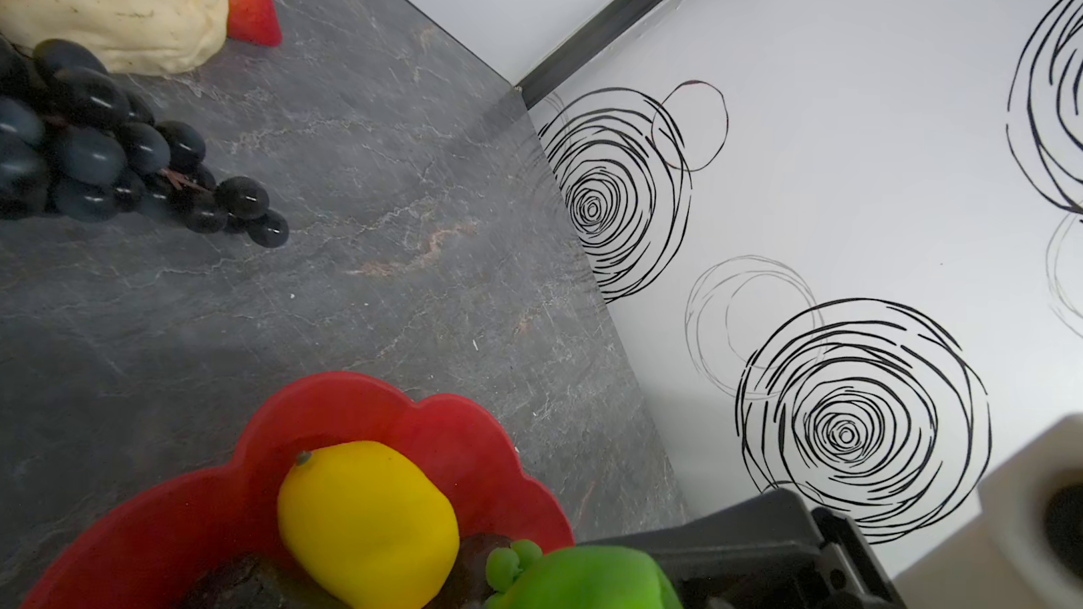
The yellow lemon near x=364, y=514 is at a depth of 0.18 m.
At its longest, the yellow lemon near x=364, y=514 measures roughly 0.08 m.
